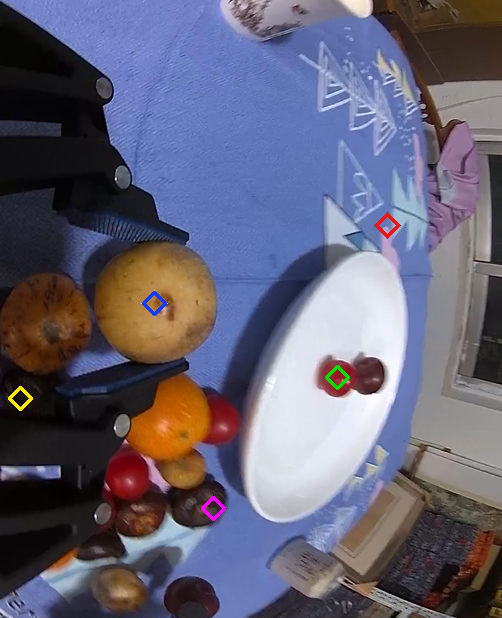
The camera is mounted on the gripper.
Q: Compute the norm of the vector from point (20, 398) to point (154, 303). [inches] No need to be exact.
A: Approximately 3 inches
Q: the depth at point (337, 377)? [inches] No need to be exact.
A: Approximately 10 inches
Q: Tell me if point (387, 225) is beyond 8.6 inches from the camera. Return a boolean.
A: True
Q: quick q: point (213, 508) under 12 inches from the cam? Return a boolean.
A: True
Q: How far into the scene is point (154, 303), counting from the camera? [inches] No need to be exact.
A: Approximately 4 inches
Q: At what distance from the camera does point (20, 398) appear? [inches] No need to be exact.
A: Approximately 4 inches
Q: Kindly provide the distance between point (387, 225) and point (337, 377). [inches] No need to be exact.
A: Approximately 7 inches
